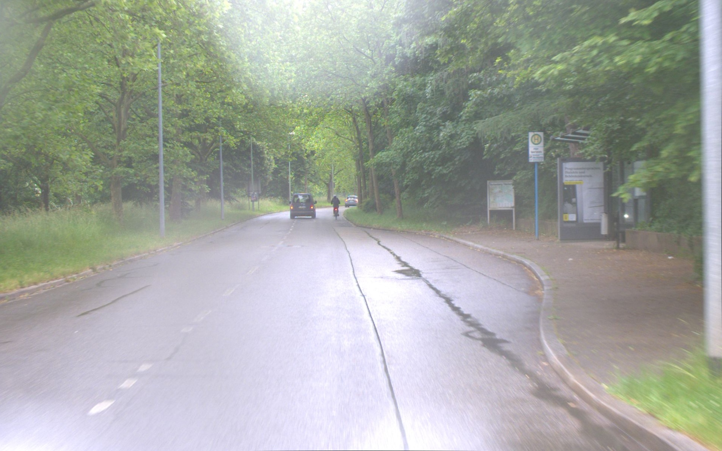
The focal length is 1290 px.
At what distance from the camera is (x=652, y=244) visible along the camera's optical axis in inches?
1189

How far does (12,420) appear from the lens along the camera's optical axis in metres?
9.22

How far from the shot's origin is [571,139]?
36.4 metres

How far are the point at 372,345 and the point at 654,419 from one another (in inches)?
228

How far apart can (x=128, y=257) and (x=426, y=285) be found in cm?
1160

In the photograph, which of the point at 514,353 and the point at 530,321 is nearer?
the point at 514,353

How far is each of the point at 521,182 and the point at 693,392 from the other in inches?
1610

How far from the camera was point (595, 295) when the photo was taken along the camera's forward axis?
19.1m

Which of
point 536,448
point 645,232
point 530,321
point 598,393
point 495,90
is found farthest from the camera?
point 495,90

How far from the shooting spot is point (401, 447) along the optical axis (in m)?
8.18

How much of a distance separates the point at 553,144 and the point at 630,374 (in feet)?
94.1

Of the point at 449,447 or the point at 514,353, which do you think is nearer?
the point at 449,447

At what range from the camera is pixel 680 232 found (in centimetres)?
2795

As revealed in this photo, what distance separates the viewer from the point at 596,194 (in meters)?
36.4

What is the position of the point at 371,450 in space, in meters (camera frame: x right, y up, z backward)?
(0.08, -1.47, -8.29)

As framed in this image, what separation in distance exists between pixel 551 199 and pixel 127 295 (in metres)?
24.8

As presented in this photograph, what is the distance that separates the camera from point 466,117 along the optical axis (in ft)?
172

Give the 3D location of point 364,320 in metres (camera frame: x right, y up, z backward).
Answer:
(0.07, -1.26, -16.42)

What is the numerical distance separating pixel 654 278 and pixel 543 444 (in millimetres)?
13606

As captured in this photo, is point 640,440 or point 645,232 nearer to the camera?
point 640,440

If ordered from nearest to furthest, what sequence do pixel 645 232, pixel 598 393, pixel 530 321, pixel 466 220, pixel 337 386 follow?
pixel 598 393
pixel 337 386
pixel 530 321
pixel 645 232
pixel 466 220

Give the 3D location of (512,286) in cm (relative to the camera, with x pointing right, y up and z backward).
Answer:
(267, -112, -2231)

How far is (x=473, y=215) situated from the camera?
5478cm
